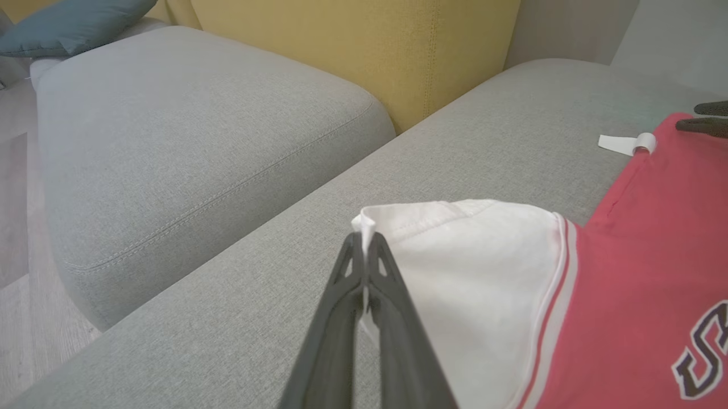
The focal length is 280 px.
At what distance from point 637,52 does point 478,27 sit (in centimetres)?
52.1

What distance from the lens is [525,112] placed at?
35.7 centimetres

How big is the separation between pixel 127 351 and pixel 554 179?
1.284 ft

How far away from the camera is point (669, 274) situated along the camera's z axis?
17.9 cm

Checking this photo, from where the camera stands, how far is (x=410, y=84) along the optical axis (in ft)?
1.694

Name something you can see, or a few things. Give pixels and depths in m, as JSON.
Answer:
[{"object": "yellow back cushion", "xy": [352, 51], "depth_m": 0.558}, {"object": "teal pillow", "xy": [68, 26], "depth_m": 0.897}]

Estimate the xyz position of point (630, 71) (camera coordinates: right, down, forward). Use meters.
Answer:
(0.439, -0.240, 0.436)

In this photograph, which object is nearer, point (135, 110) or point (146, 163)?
point (146, 163)

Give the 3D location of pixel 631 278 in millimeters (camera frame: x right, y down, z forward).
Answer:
(177, 41, 177)

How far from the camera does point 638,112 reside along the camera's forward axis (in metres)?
0.334

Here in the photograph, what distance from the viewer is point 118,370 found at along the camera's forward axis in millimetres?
194

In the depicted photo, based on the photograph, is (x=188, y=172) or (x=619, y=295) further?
(x=188, y=172)

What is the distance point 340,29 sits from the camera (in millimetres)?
546

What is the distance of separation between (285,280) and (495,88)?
43.0cm

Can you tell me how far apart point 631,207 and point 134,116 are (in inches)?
26.96

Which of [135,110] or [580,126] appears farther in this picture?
[135,110]

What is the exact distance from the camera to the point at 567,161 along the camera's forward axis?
27.5 cm

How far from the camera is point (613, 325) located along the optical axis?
160 mm
